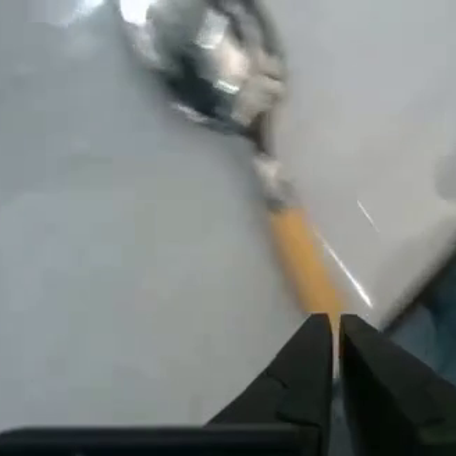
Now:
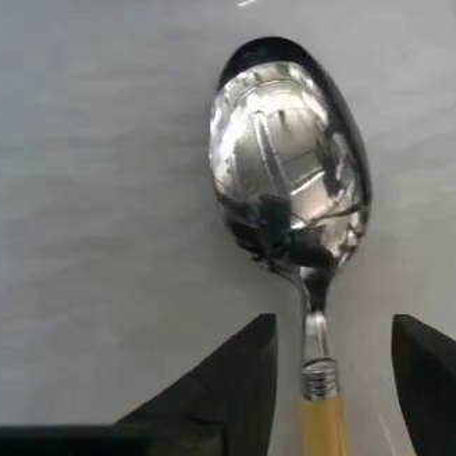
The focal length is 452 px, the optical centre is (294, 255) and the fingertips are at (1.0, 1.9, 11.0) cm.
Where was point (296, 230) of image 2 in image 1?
[233, 95]
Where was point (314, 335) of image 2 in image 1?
[268, 177]
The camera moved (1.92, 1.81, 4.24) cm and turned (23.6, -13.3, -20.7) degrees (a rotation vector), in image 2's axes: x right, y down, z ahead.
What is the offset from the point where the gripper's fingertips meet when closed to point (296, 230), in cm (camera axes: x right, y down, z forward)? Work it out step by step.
Match in image 1: (233, 95)
Lens distortion: small
Without the rotation = (233, 95) rotated by (-23.6, 13.3, 20.7) degrees = (363, 292)
Shift in x = 363 - 296 = 67 px
Pixels from centre = 363 - 294 = 69 px
Depth = (focal length × move right - pixels from centre × move ahead) / shift = (452 × 1.92 - 69 × 4.24) / 67 = (867.84 - 292.56) / 67 = 575.28 / 67 = 8.6 cm
Right of the camera = (x - centre x) × depth / focal length = (296 - 294) × 8.6 / 452 = 0.0 cm
Down from the camera = (y - centre y) × depth / focal length = (230 - 255) × 8.6 / 452 = -0.5 cm
From the fingertips = (right, down, depth) - fingertips = (0.0, -0.5, 8.6) - (1.0, 1.9, 11.0) = (-1.0, -2.4, -2.4) cm
Between the fingers? no
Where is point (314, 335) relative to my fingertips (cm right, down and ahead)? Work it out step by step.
Match in image 1: (268, 177)
Lens distortion: small
Without the rotation = (268, 177) rotated by (-23.6, 13.3, 20.7) degrees = (369, 378)
Shift in x = 369 - 314 = 55 px
Pixels from centre = 369 - 294 = 75 px
Depth = (focal length × move right - pixels from centre × move ahead) / shift = (452 × 1.92 - 75 × 4.24) / 55 = (867.84 - 318) / 55 = 549.84 / 55 = 10.0 cm
Right of the camera = (x - centre x) × depth / focal length = (314 - 294) × 10.0 / 452 = 0.4 cm
Down from the camera = (y - centre y) × depth / focal length = (335 - 255) × 10.0 / 452 = 1.8 cm
From the fingertips = (right, down, depth) - fingertips = (0.4, 1.8, 10.0) - (1.0, 1.9, 11.0) = (-0.6, -0.1, -1.0) cm
Between the fingers? yes
